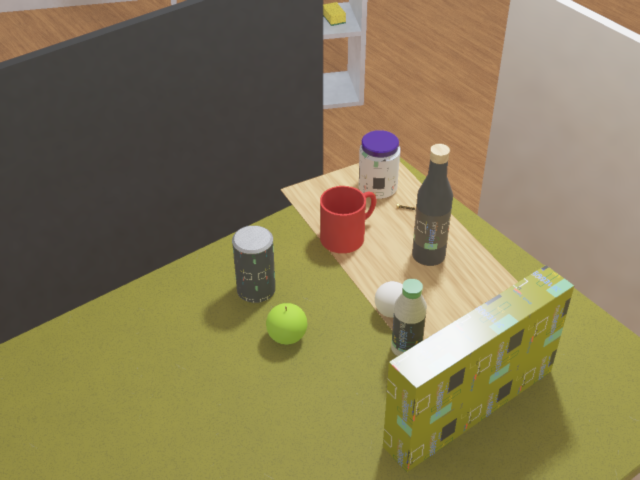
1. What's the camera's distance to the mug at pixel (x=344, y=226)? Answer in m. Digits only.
1.54
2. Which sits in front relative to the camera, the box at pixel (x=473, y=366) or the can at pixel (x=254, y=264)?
box
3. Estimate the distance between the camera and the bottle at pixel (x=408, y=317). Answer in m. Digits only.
1.34
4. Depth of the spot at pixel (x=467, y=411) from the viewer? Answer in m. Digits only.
1.27
